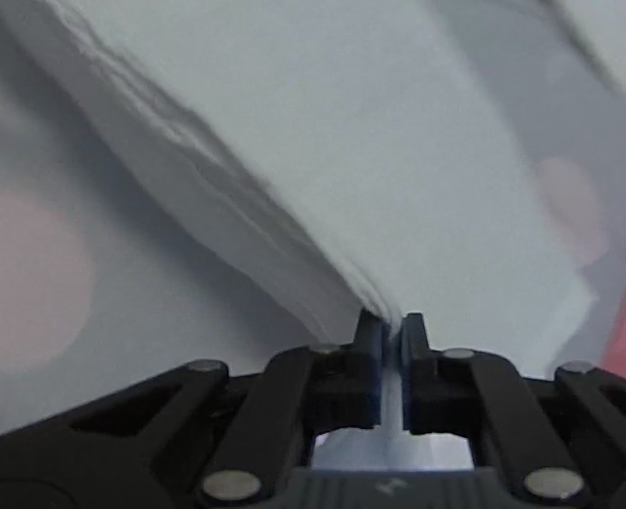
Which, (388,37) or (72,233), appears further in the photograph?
(388,37)

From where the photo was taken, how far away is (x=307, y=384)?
0.092 meters

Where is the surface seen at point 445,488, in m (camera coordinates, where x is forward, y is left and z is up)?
(0.055, -0.013, -0.026)

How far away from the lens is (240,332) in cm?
21.3

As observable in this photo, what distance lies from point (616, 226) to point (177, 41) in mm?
292

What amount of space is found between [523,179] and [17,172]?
9.83 inches

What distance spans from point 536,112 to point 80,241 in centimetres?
25.5

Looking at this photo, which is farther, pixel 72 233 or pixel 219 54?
pixel 219 54

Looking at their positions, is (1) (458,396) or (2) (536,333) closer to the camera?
(1) (458,396)

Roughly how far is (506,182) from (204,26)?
0.174 meters

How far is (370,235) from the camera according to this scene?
240 millimetres

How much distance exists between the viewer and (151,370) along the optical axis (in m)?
0.197

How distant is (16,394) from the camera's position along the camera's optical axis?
17.4 centimetres

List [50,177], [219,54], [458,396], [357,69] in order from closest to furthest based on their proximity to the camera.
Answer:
1. [458,396]
2. [50,177]
3. [219,54]
4. [357,69]

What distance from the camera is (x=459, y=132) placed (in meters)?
0.268

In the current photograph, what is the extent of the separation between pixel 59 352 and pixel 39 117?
3.35 inches

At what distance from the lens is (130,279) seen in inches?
7.74

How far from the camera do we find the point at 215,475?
0.062m

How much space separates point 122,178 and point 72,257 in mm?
35

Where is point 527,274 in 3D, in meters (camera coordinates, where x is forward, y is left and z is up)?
(0.282, -0.115, -0.012)

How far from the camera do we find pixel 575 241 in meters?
0.303

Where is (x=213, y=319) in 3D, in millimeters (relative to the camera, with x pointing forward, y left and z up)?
(209, 39, -25)

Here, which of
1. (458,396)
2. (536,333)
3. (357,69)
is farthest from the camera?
(536,333)
